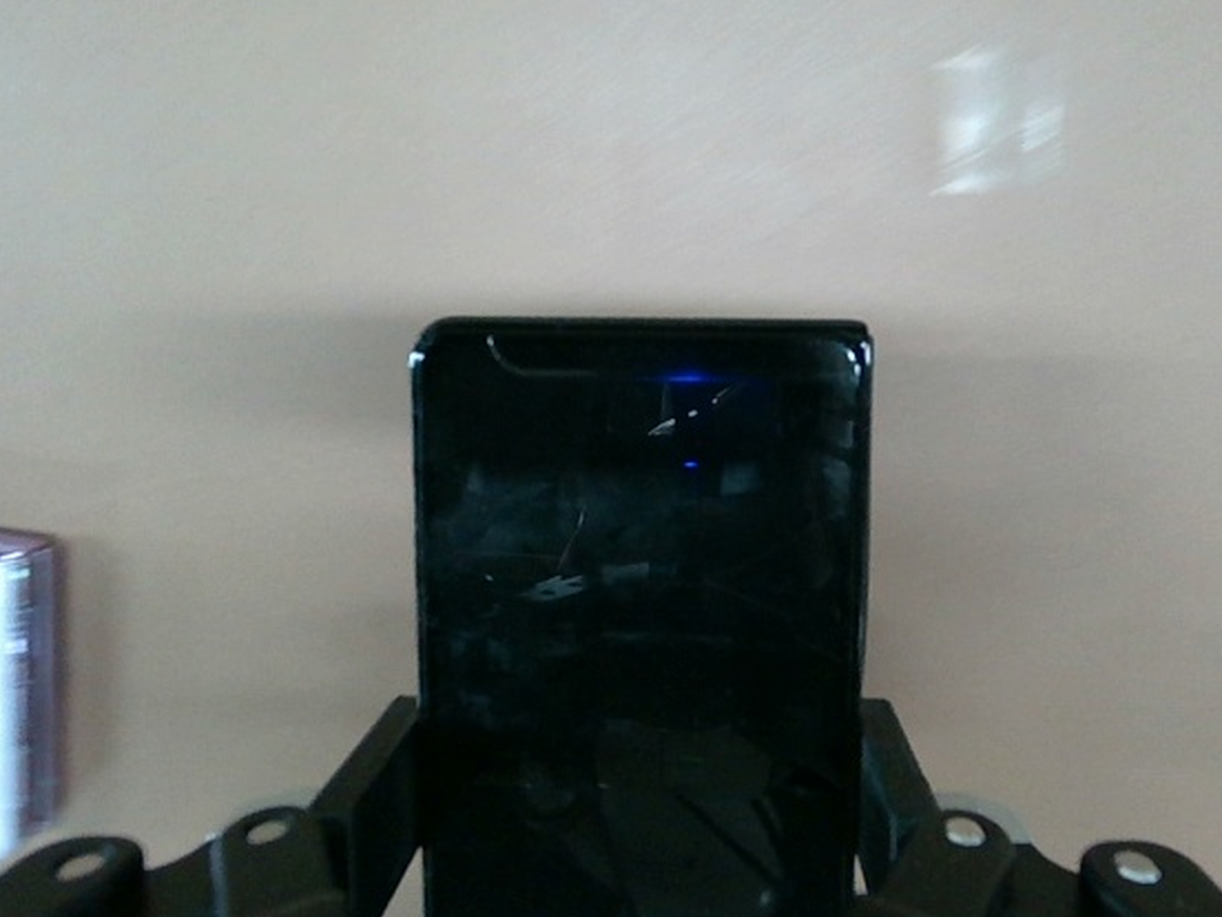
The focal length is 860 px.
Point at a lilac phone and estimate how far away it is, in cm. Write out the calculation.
Position in the image: (14, 687)
Opposite edges: (22, 532), (22, 842)
Size in the image = 842 - 532 = 310 px
Actual size: about 8.3 cm
Depth = focal length * actual size / size in the image = 860 * 8.3 / 310 = 23.0 cm
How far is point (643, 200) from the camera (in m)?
0.20
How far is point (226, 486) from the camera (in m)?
0.22
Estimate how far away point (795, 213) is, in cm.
20.2
